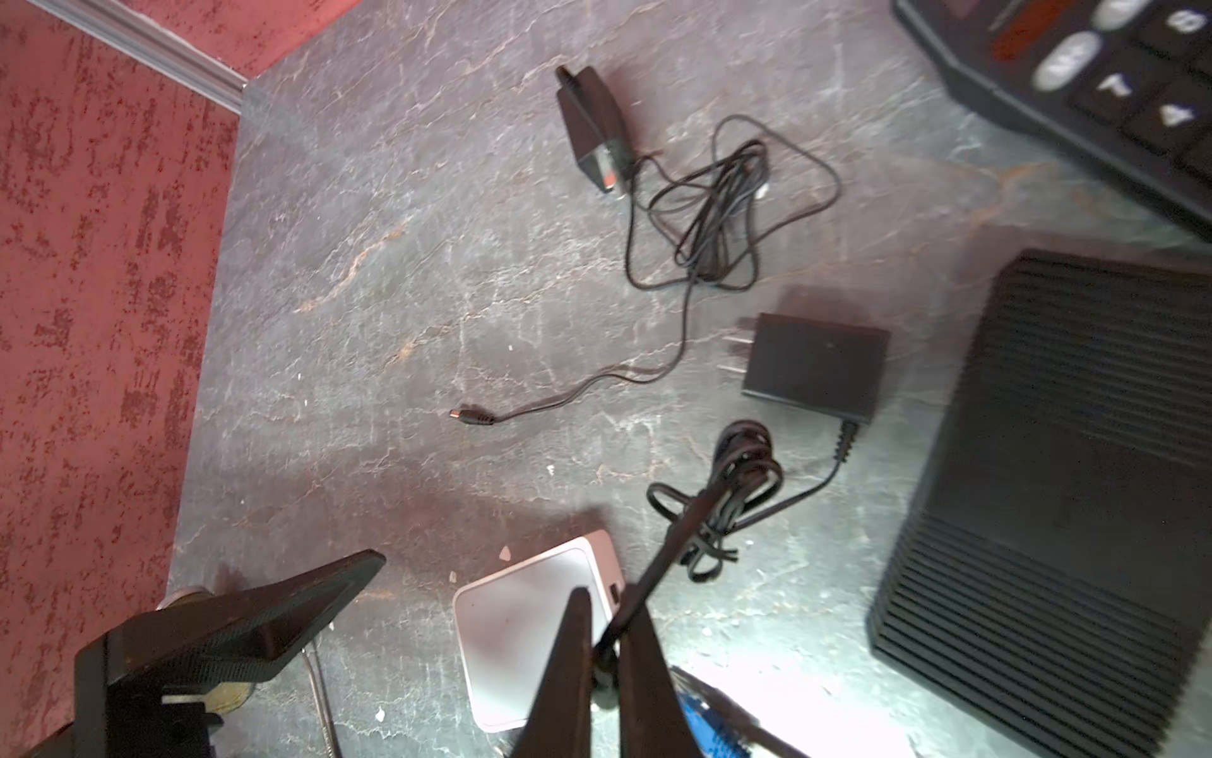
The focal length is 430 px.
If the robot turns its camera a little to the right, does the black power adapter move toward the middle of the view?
yes
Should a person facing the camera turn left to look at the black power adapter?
yes
